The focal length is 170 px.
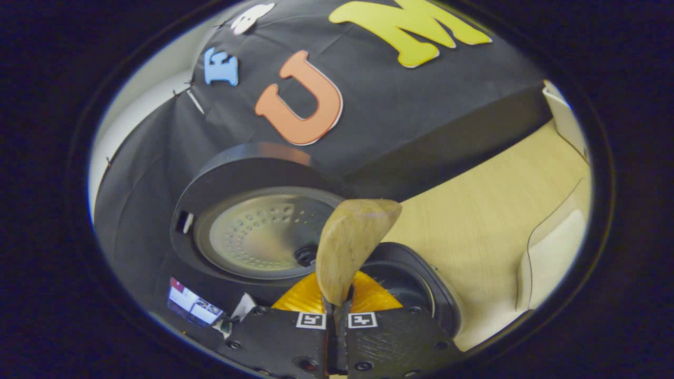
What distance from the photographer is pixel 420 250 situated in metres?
0.353

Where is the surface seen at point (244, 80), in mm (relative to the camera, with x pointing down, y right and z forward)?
(-487, -358, 416)

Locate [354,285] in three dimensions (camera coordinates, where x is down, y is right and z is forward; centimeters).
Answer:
(7.6, 1.1, 10.7)

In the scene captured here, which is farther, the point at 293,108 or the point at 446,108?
the point at 293,108

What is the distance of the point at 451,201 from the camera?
1.287 feet

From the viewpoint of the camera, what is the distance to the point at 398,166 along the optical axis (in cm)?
44.7

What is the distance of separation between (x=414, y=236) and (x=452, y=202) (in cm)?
15.0

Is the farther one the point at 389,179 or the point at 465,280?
the point at 389,179

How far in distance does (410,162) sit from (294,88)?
41.9 cm

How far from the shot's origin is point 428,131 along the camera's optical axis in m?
0.343

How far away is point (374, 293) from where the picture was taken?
0.092 metres

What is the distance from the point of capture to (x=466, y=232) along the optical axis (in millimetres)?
290

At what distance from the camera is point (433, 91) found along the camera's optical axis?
0.269 meters

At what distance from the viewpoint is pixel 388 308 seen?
0.240 feet

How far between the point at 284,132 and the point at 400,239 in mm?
526

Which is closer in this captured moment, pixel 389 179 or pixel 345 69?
pixel 345 69

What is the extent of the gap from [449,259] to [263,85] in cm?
76.9

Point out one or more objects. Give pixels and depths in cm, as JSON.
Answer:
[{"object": "wooden spoon", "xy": [350, 247], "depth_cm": 8.8}]
